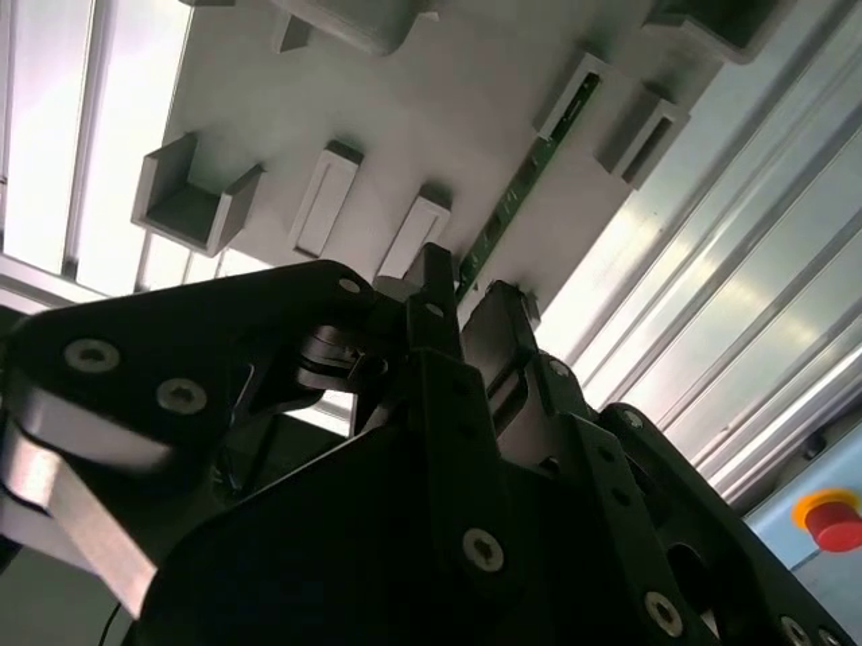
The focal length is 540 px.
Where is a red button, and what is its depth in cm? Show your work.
Position in the image: (833, 524)
Endpoints: (833, 502), (833, 552)
Apparent span = 552 - 502 = 50 px
Real span: about 2.9 cm
Distance from the camera = focal length * real span / apparent span = 540 * 2.9 / 50 = 31.3 cm
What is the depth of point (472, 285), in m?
0.27
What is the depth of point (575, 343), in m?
0.31
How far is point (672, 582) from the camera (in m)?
0.07
